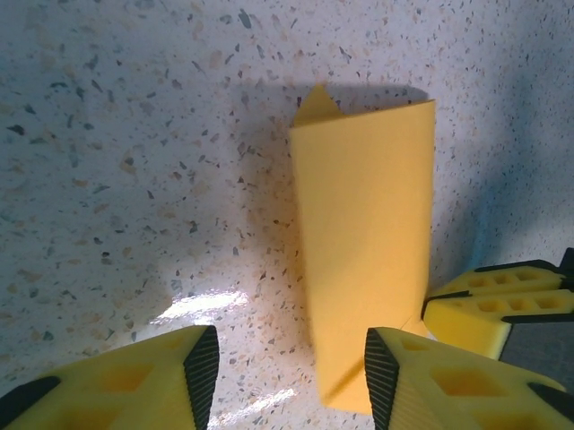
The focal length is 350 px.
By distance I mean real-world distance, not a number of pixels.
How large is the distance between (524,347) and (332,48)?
14.4cm

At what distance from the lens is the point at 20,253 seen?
7.9 centimetres

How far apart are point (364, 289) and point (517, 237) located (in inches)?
6.90

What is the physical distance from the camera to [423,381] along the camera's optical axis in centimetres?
6.2

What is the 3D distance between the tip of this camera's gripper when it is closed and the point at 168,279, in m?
0.040

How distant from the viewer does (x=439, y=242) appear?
0.624 feet

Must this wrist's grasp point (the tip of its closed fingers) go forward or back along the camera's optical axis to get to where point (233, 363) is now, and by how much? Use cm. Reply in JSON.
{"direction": "forward", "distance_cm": 3.0}

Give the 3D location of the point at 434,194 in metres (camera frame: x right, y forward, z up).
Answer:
(0.075, 0.176, 0.010)

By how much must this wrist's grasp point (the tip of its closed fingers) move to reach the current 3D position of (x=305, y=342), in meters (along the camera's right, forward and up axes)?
(0.006, 0.050, -0.018)

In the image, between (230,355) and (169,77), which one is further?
(230,355)

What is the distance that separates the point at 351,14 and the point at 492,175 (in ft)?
0.474

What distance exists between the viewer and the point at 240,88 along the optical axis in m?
0.102

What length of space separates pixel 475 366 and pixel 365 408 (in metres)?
0.114

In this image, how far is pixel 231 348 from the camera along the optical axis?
0.121 meters

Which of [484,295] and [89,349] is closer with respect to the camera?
[89,349]

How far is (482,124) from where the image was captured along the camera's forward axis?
0.190m

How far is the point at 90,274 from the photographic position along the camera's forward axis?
0.291ft

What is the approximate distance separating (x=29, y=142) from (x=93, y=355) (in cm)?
5.7

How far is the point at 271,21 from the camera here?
0.103m

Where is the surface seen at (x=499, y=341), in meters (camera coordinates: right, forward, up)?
(0.091, 0.149, -0.055)

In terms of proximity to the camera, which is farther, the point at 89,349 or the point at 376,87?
the point at 376,87

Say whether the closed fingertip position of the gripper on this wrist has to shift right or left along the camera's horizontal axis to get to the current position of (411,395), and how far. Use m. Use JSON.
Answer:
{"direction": "right", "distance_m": 0.021}

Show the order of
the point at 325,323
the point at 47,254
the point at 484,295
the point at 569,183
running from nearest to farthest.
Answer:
the point at 47,254 → the point at 325,323 → the point at 484,295 → the point at 569,183

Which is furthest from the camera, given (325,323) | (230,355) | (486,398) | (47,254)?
(325,323)

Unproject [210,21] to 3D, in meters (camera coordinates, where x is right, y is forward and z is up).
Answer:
(-0.020, 0.093, 0.052)

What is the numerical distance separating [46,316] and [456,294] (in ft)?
0.566

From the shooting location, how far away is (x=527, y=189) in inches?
9.81
